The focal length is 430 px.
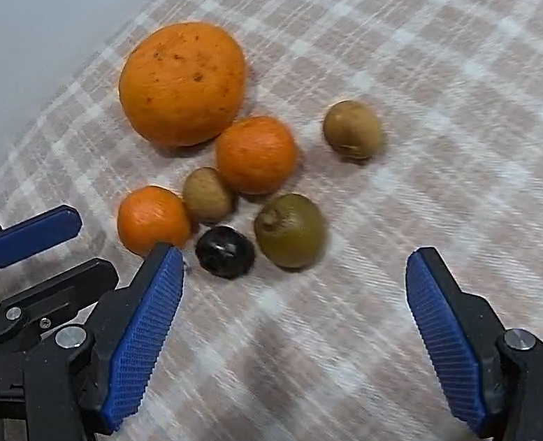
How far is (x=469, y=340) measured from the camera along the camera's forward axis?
0.259 ft

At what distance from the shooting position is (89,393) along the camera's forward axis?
0.071 meters

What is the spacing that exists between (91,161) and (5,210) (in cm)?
9.2

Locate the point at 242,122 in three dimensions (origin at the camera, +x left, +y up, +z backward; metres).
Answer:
(0.014, 0.047, -0.203)

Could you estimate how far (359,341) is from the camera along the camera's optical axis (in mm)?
176

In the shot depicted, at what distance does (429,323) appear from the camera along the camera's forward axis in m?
0.101

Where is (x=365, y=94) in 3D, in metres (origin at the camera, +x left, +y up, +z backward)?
(-0.049, 0.066, -0.216)

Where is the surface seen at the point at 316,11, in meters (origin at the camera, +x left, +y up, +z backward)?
(-0.029, 0.133, -0.251)

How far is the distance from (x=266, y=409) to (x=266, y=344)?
3.0cm

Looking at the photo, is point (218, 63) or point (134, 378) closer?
point (134, 378)

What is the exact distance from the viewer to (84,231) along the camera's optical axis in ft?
0.816

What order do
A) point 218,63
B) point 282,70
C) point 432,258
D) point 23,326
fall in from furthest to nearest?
1. point 282,70
2. point 218,63
3. point 23,326
4. point 432,258

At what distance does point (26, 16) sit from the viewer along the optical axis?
0.267m

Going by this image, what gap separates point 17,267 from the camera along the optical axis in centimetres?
25.9

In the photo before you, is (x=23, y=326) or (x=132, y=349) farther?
(x=23, y=326)

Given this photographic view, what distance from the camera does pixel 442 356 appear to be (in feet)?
0.296

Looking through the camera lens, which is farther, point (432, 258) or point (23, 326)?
point (23, 326)

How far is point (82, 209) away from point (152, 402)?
129 mm

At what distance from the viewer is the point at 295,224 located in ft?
0.589

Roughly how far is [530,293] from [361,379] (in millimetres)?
78

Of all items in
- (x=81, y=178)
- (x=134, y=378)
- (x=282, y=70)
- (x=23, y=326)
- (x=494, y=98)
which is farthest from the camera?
(x=81, y=178)

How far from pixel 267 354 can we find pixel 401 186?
0.320 feet

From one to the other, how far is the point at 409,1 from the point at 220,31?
118 mm
